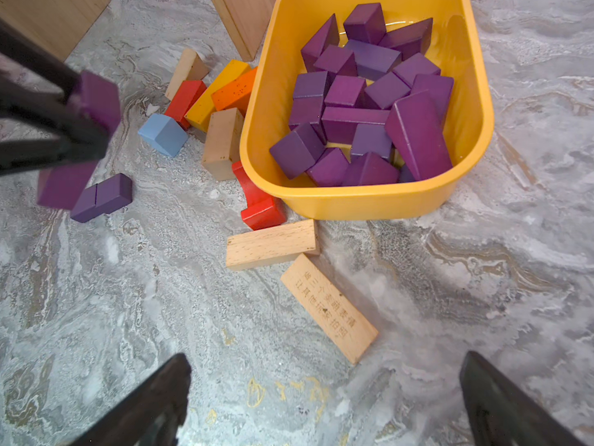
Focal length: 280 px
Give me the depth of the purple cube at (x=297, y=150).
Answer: 21.8cm.
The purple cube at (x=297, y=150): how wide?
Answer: 3.9cm.
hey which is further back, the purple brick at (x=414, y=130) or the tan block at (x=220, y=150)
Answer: The tan block.
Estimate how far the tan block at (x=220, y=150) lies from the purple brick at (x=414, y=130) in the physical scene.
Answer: 16.8cm.
